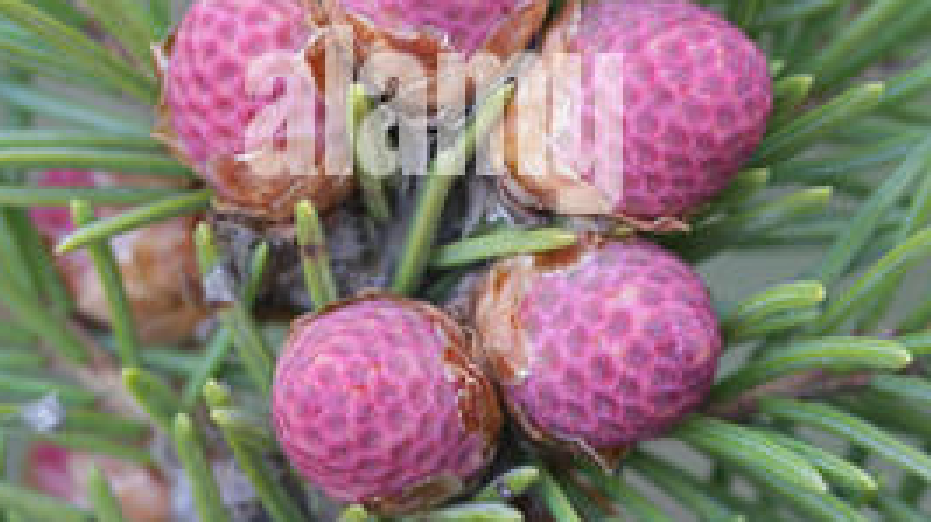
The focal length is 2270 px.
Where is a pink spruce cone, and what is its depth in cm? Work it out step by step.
Pixel: (635, 113)
Edges: (495, 162), (764, 64)
Size in pixels = √((764 − 495)² + (162 − 64)²) = 286 px
True size ≈ 1.3 cm
Depth = focal length × true size ÷ size in pixels = 2270 × 1.3 ÷ 286 = 10.3 cm
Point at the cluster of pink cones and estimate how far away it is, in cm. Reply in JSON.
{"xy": [432, 61], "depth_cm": 10.4}
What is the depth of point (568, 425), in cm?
10.4
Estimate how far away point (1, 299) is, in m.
0.12
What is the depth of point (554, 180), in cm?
10.4
